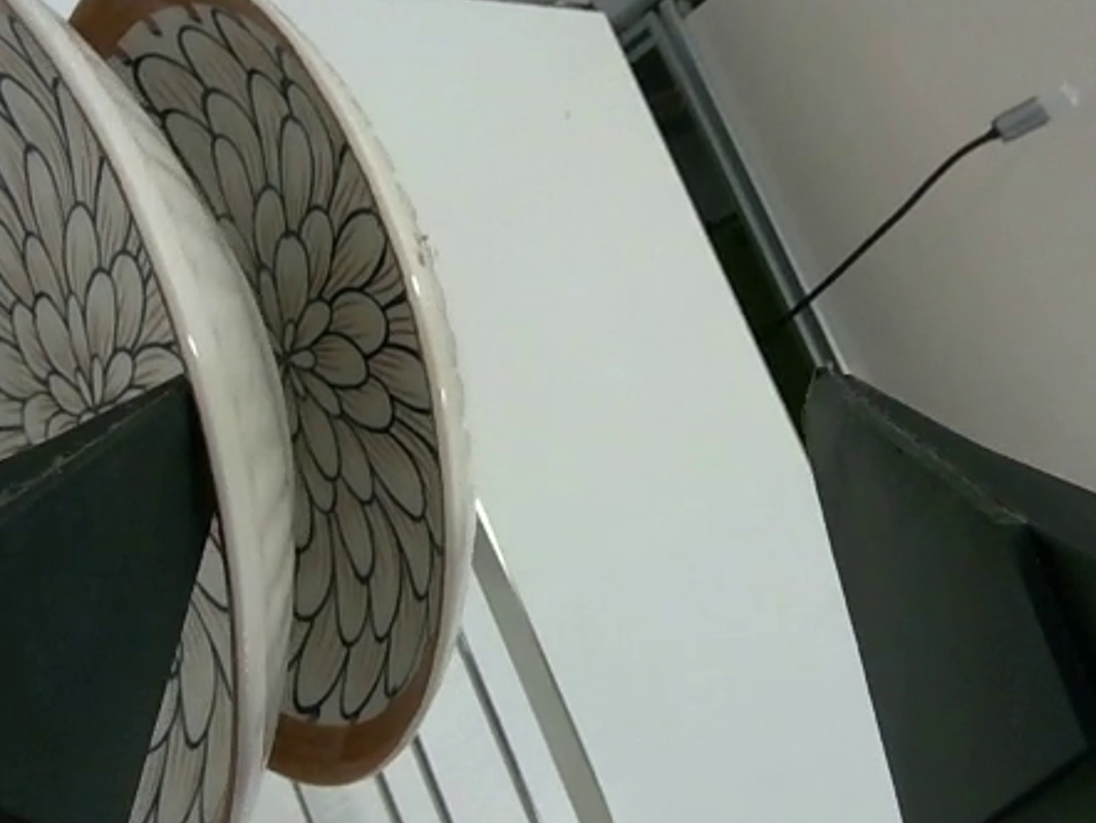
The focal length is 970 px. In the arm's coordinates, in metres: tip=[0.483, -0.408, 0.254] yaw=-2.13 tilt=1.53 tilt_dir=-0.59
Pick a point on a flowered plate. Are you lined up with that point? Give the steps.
Flowered plate: pixel (269, 132)
Spot straight below the gripper: (46, 691)
Offset right in the picture ~ -0.033 m, after correcting for the viewing angle (in raw pixels, the point is right of the landing spot)
Offset up in the picture ~ 0.068 m
Picture right, in the arm's axes = (cos(yaw), sin(yaw)) = (cos(-2.13), sin(-2.13)) = (-0.531, -0.848)
Picture up, in the arm's axes = (-sin(yaw), cos(yaw)) = (0.848, -0.531)
Move = offset right * picture right + offset up * picture up = -0.033 * (-0.531, -0.848) + 0.068 * (0.848, -0.531) = (0.075, -0.008) m
New position = tip + move = (0.483, -0.408) + (0.075, -0.008) = (0.558, -0.416) m
Length of the move = sqrt(0.075**2 + (-0.008)**2) = 0.075 m
Lined up (within 0.02 m)? 0.075 >= 0.02, so no
